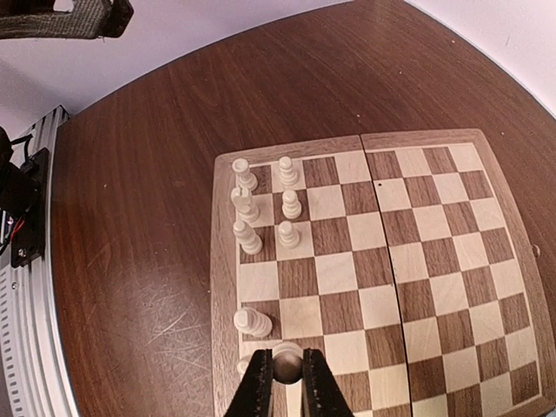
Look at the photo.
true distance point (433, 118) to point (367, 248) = 197 millimetres.
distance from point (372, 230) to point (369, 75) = 234 millimetres.
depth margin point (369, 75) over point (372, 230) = 125 millimetres.
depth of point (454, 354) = 174 millimetres.
